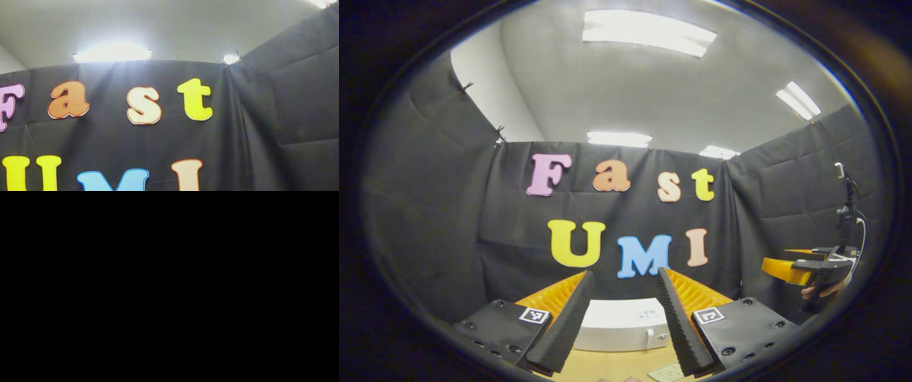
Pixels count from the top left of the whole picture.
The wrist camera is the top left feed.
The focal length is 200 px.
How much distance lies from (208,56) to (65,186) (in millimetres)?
2806

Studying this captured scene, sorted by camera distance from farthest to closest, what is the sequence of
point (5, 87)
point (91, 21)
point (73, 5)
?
1. point (91, 21)
2. point (73, 5)
3. point (5, 87)

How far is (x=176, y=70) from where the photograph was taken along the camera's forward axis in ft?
4.105

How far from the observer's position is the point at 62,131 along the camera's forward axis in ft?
2.750

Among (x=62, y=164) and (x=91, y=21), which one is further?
(x=91, y=21)

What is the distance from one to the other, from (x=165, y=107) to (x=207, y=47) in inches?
80.77

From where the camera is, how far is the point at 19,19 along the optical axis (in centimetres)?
171.9

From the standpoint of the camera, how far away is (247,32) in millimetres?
2474

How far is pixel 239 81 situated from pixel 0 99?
143.9 centimetres

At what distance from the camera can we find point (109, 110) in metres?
0.967

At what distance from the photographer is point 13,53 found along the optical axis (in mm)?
2221

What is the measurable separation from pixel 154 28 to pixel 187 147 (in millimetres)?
1946

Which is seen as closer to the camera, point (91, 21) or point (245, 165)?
point (245, 165)

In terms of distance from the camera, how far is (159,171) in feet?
2.778

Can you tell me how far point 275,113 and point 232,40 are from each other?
2.060 meters

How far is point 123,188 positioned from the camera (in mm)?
762

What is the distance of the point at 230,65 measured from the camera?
1.330 m

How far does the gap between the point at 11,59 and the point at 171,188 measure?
288.0cm

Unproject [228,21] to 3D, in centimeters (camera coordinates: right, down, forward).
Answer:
(80.2, -111.9, 231.5)

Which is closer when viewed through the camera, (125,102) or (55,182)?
(55,182)

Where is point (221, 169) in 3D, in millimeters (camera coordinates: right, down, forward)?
(280, 402, 924)

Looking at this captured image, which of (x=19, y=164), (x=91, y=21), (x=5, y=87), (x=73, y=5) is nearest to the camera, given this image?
(x=19, y=164)

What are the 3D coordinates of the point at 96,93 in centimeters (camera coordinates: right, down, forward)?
(-38.0, -1.9, 100.6)
